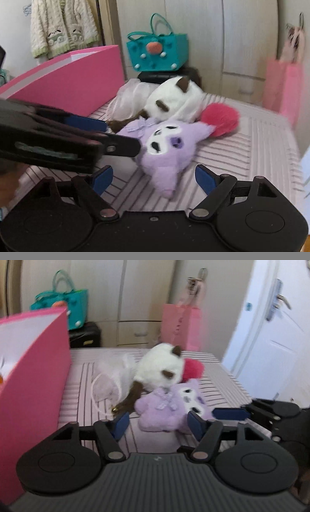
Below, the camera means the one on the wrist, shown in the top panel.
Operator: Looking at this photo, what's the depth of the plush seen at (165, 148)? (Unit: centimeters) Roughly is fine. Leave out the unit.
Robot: 16
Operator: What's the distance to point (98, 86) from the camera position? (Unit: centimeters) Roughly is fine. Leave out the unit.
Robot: 29
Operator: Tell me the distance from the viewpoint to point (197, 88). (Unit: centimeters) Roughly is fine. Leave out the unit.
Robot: 21
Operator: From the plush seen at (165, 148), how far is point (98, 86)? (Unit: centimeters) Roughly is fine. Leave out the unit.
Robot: 21
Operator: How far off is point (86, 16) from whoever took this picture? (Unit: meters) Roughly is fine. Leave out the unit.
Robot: 0.93
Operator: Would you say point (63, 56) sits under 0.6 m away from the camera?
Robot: yes
